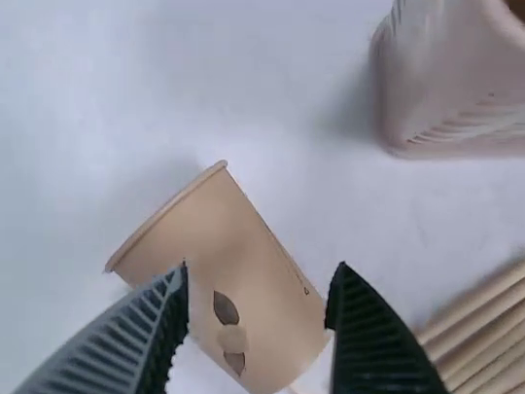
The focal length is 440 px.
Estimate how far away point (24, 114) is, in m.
0.274
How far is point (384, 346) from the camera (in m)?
0.092
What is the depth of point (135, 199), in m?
0.254
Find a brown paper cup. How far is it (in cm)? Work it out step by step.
Pixel: (256, 308)
Endpoints: (160, 210), (303, 370)
Size in the image = √((303 − 160)² + (370 − 210)²) = 215 px
Real size ≈ 8.6 cm
Depth = focal length × real size / size in the image = 440 × 8.6 / 215 = 17.6 cm
